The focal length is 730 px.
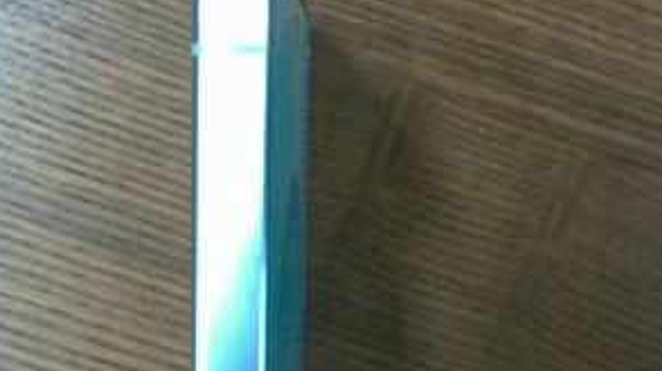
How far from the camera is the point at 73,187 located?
136mm

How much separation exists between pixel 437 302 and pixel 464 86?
42 millimetres

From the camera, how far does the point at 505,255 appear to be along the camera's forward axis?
14.6cm

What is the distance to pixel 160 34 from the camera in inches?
5.35

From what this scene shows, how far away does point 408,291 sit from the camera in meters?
0.14

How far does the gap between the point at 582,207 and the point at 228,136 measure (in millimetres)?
96

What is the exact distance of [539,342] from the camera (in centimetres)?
14.9

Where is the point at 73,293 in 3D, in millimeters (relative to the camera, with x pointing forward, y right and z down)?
(138, -50, 21)

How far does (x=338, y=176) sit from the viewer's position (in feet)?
0.46

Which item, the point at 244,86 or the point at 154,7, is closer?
the point at 244,86

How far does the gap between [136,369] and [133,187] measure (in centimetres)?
3.6

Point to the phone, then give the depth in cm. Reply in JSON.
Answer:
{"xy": [253, 192], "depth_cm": 7.2}

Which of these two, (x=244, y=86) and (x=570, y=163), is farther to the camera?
(x=570, y=163)

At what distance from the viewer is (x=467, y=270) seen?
14.6cm

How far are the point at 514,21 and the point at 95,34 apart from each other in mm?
79

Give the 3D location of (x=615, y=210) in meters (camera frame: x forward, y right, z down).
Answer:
(0.148, 0.055, 0.005)

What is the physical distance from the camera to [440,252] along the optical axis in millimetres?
145
